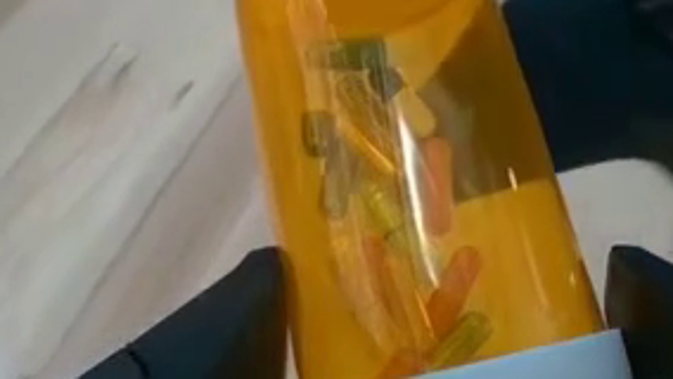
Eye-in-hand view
Q1. is the spot at pixel [178, 202] closer than 8 inches to the camera
Write 1 for yes and 0 for no.
A1. 0

Q2. is the spot at pixel [366, 294] closer than 5 inches to the camera
Write 1 for yes and 0 for no.
A2. 1

Q3. is the spot at pixel [299, 337] closer than 2 inches to the camera
Write 1 for yes and 0 for no.
A3. 0

Q4. is the spot at pixel [370, 323] closer than 2 inches to the camera
Write 1 for yes and 0 for no.
A4. 0

Q5. is the spot at pixel [207, 34] closer than 30 inches to the camera
Write 1 for yes and 0 for no.
A5. 1

